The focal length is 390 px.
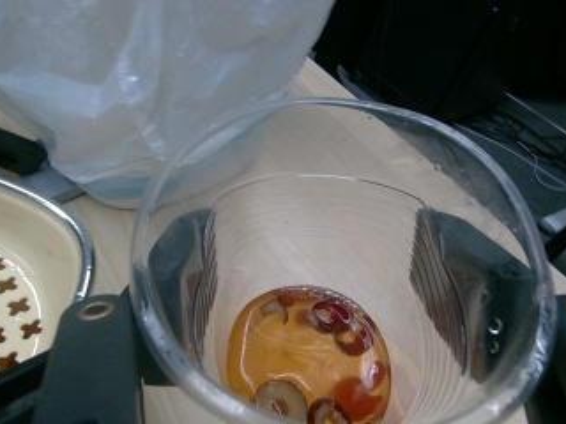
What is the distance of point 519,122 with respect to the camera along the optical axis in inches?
80.06

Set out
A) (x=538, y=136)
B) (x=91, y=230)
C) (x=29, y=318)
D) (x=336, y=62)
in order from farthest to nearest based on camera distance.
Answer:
(x=538, y=136) > (x=336, y=62) > (x=91, y=230) > (x=29, y=318)

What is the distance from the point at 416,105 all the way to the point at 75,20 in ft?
5.585

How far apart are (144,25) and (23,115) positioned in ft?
0.350

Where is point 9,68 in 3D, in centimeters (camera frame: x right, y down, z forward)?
(-15.5, -8.2, 21.4)

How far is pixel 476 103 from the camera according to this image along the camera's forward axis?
71.44 inches

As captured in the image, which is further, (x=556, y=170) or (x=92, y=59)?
(x=556, y=170)

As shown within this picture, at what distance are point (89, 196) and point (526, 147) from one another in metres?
2.100

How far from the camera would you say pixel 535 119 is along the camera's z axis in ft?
6.533

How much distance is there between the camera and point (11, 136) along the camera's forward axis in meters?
0.278

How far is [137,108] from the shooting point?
21.9 centimetres

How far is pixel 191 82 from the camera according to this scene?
0.222m

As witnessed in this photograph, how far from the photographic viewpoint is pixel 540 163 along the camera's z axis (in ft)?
5.963

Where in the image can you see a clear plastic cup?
(331, 221)

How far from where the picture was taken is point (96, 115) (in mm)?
220

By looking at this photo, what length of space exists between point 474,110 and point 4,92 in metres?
2.022

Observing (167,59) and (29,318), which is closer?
(29,318)

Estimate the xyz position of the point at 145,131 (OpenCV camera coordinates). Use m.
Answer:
(-0.084, -0.049, 0.233)
